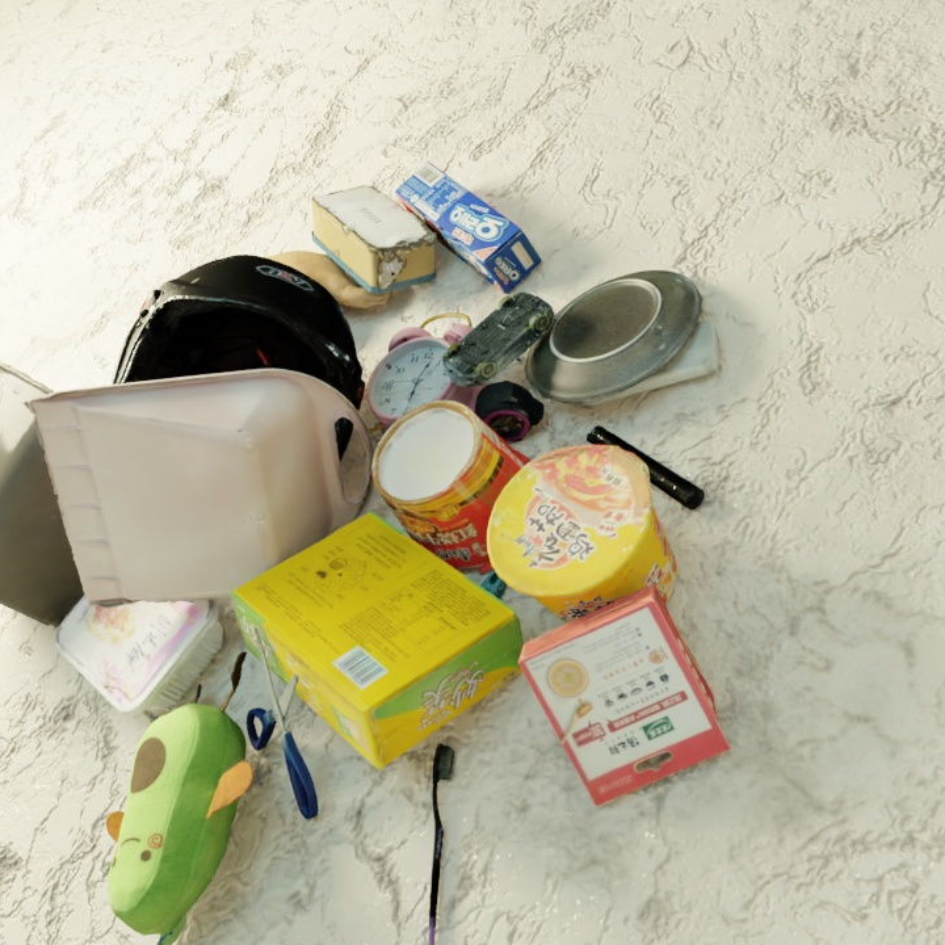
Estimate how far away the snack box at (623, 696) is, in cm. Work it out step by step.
Opposite edges: (581, 617), (662, 778)
Actual size ≈ 13.5 cm
Size in the image = √((662 − 581)² + (778 − 617)²) = 180 px
Focal length ≈ 1200 px
Distance = focal length × actual size / size in the image = 1200 × 13.5 / 180 = 90.0 cm
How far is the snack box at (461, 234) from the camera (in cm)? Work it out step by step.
Opposite edges: (409, 176), (529, 275)
Actual size ≈ 16.9 cm
Size in the image = √((529 − 409)² + (275 − 176)²) = 156 px
Distance = focal length × actual size / size in the image = 1200 × 16.9 / 156 = 130.0 cm
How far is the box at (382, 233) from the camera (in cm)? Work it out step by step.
Opposite edges: (328, 193), (419, 283)
Actual size ≈ 14.4 cm
Size in the image = √((419 − 328)² + (283 − 193)²) = 128 px
Distance = focal length × actual size / size in the image = 1200 × 14.4 / 128 = 135.0 cm
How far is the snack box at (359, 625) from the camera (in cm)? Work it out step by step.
Opposite edges: (301, 700), (474, 582)
Actual size ≈ 17.7 cm
Size in the image = √((474 − 301)² + (700 − 582)²) = 209 px
Distance = focal length × actual size / size in the image = 1200 × 17.7 / 209 = 101.6 cm
